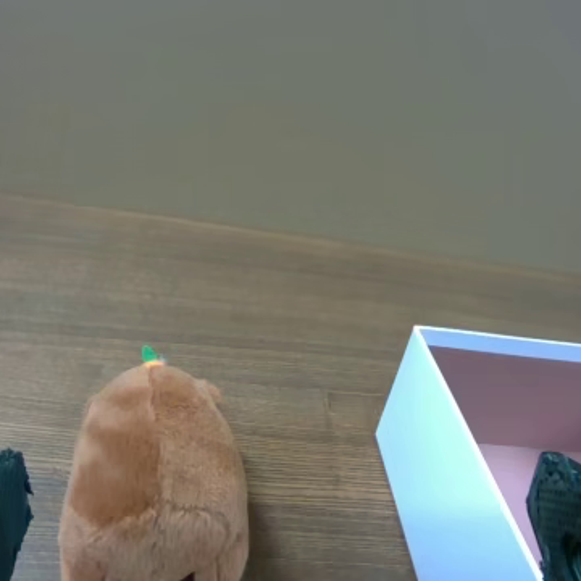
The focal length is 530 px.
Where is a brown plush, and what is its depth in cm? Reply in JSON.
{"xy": [154, 526], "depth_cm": 20.6}
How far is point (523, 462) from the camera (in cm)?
35.7
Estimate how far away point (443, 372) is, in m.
0.33
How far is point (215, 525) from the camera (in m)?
0.21
